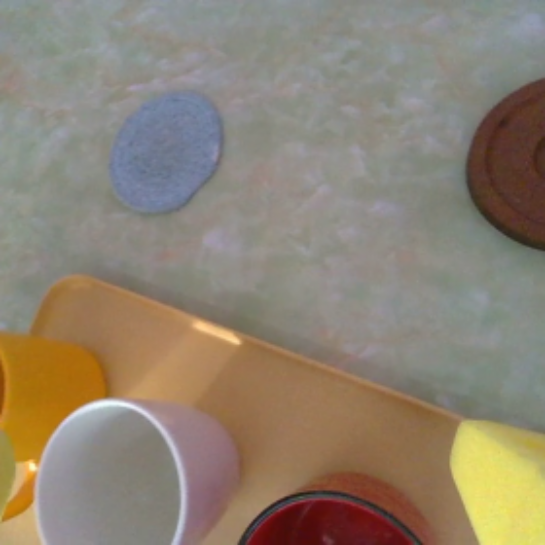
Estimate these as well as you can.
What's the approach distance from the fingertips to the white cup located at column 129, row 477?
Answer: ~0.114m.
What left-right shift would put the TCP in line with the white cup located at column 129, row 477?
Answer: Left 0.056m.
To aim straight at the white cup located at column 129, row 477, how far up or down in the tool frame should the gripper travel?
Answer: Down 0.144m.
